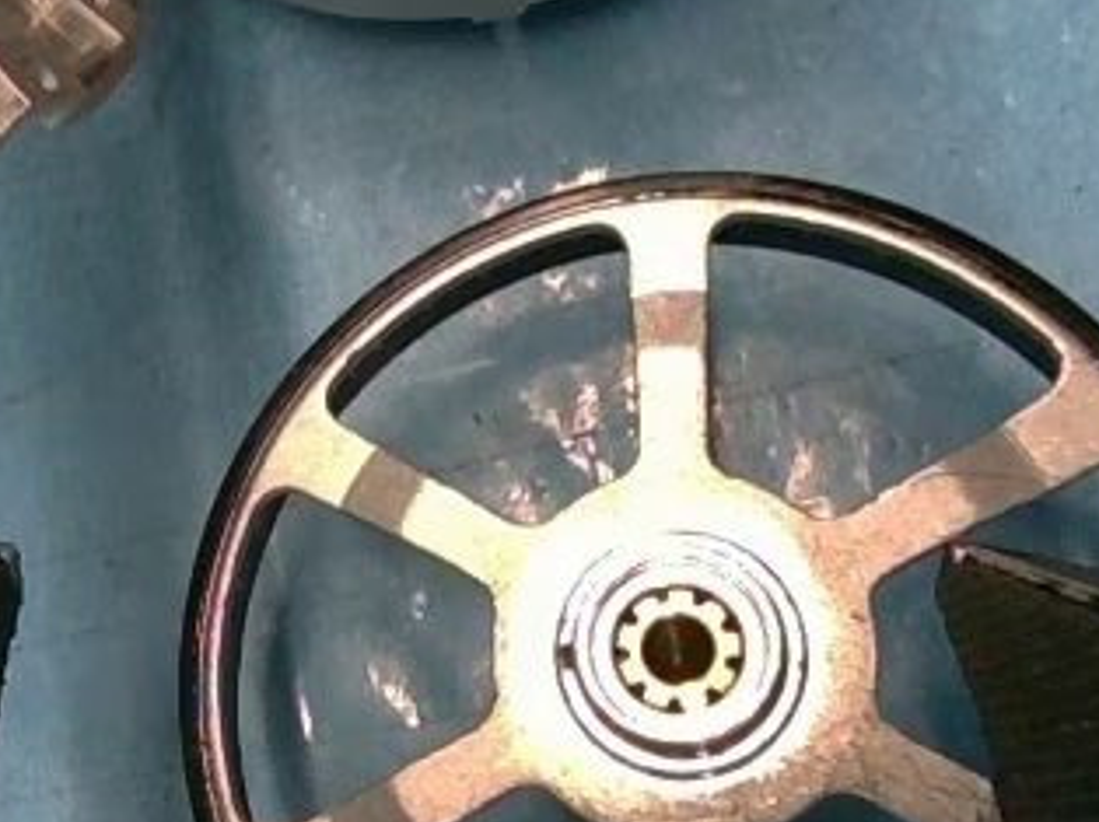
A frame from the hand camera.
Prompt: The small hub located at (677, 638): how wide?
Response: The estimated width of the small hub located at (677, 638) is 1.9 cm.

